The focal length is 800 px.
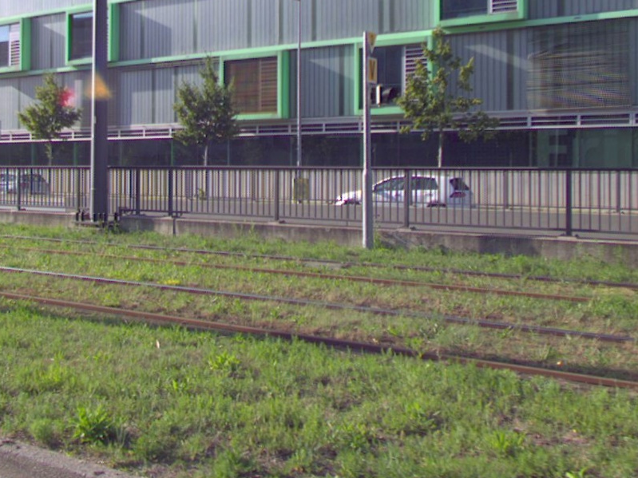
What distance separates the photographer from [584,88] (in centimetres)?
3324

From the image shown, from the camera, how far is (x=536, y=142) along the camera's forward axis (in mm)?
38677

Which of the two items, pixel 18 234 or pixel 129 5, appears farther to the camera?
pixel 129 5

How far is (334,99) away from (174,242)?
24.4 metres

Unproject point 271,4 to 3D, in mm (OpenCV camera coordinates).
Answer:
(-2320, -11421, 39336)

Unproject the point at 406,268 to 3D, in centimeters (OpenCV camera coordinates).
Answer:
(116, 38, 1144)

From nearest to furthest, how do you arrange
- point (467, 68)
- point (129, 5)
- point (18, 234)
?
point (18, 234) → point (467, 68) → point (129, 5)

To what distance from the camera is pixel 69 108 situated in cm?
4598

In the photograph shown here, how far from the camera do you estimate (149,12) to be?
141 ft

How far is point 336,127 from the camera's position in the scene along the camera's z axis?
1500 inches

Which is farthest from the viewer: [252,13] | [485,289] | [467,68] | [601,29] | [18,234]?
[252,13]

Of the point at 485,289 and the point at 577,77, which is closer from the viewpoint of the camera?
the point at 485,289

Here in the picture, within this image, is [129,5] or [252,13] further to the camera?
[129,5]

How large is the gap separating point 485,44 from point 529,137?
18.5 feet

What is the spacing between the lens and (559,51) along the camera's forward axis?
110 feet

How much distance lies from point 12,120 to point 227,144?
2004 cm

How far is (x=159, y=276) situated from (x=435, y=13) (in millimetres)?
27839

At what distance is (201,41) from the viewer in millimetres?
41459

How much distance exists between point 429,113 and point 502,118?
6.18 metres

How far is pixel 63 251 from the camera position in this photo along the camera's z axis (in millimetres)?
13072

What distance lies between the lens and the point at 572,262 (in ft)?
39.3

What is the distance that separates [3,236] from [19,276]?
22.6ft

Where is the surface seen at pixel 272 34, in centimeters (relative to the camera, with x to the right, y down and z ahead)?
(-232, -997, 3947)
